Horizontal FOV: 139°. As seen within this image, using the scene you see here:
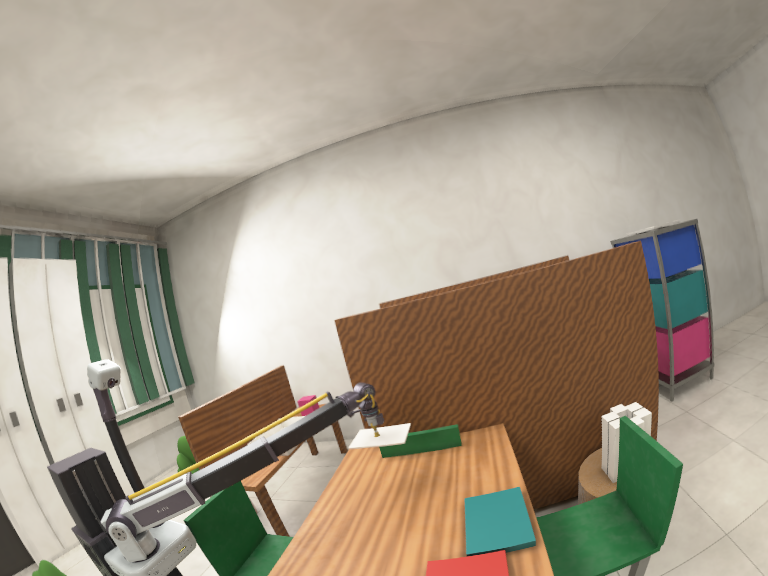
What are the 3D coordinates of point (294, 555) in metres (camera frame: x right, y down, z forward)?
(-0.305, 0.912, 0.774)

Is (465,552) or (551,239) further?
(551,239)

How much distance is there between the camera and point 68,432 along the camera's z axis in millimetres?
1592

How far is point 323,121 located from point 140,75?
1.796 meters

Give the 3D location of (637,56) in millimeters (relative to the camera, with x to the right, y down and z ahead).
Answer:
(2724, -2487, 1938)

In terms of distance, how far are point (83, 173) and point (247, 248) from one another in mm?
2122

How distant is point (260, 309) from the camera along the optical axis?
348.5 cm

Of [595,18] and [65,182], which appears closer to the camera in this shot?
[595,18]

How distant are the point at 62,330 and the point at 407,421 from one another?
3167mm

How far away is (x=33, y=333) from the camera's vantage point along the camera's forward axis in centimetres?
150.8

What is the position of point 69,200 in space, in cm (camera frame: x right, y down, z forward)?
(-339.0, -94.3, 209.6)

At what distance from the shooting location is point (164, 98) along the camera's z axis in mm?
1636

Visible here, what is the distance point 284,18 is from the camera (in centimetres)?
137.6

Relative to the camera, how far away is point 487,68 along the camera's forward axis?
7.634ft

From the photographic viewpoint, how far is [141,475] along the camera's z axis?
8.133 feet

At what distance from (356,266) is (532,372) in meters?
2.199

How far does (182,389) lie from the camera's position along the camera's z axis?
3.491 metres

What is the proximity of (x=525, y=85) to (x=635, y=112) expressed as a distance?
1.554 meters

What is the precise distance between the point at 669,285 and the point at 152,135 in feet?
14.694

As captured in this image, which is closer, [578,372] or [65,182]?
[578,372]

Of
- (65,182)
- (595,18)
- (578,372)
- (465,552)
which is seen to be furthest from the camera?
(65,182)

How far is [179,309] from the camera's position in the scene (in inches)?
147.89

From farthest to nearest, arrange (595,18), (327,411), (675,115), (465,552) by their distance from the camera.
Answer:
(675,115) → (595,18) → (327,411) → (465,552)
